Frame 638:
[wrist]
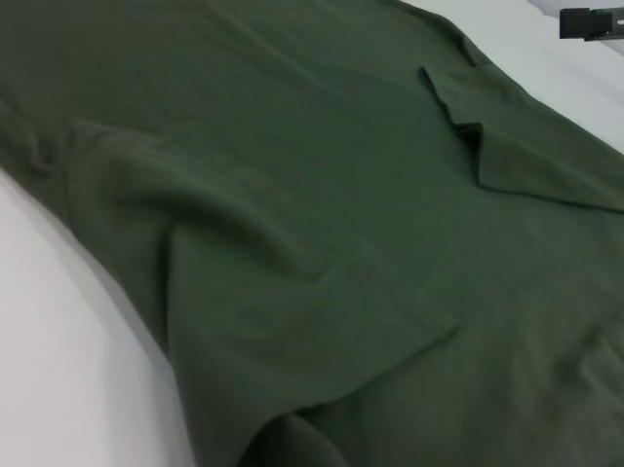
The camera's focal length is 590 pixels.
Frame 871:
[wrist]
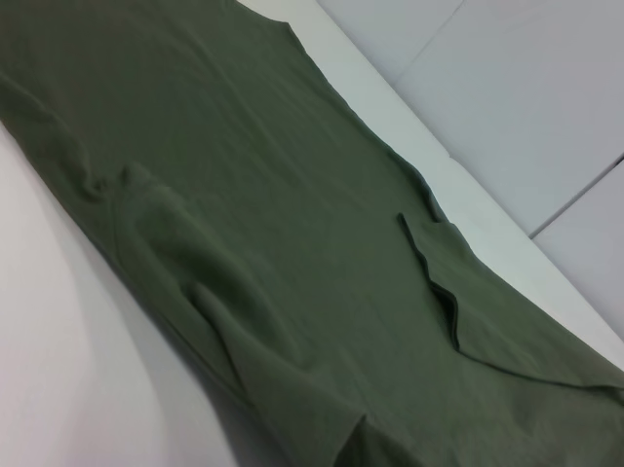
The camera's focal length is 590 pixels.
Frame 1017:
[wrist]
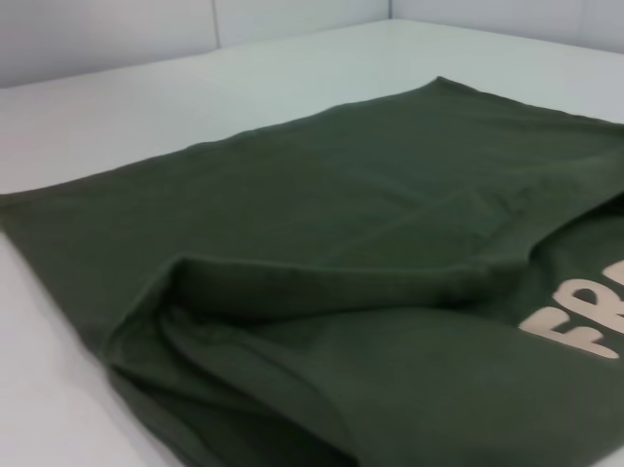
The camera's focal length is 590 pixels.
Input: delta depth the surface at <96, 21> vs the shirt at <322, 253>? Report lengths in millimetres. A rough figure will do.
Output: 455 mm.
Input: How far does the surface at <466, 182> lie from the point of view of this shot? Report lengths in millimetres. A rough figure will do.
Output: 468 mm.
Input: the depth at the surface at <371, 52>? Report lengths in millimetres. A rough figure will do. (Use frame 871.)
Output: 1148 mm.
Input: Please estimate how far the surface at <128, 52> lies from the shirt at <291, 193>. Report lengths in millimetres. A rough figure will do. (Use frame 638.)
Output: 159 mm.
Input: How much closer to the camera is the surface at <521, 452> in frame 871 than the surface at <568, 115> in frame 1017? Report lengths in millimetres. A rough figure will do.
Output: 194 mm.
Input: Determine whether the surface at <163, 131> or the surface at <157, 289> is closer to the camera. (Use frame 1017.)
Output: The surface at <157, 289>.
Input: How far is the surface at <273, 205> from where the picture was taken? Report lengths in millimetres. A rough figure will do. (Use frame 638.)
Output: 316 mm.
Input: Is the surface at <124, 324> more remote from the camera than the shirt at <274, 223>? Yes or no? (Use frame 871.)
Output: No.
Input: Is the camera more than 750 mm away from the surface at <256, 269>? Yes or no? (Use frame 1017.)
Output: No.
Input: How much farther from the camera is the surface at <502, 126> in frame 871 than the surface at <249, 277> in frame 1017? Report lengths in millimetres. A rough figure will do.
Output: 676 mm.
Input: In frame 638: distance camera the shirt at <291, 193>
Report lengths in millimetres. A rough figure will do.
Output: 331 mm.
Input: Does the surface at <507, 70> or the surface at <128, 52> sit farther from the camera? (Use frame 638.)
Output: The surface at <507, 70>.
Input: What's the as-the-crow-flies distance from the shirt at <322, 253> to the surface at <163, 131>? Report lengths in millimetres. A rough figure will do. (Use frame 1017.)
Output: 301 mm.
